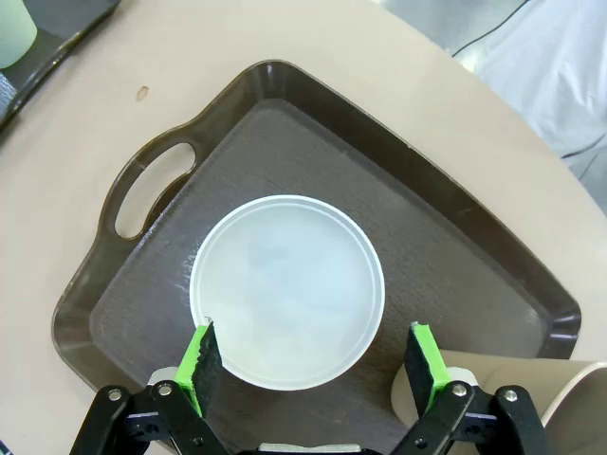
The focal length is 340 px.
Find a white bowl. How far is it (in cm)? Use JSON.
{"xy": [287, 289], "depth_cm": 22.7}
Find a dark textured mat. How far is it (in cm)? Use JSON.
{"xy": [418, 238], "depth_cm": 26.4}
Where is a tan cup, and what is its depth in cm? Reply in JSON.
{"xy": [569, 408], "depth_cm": 13.5}
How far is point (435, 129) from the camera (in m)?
0.288
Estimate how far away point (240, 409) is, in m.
0.227
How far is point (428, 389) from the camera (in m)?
0.102
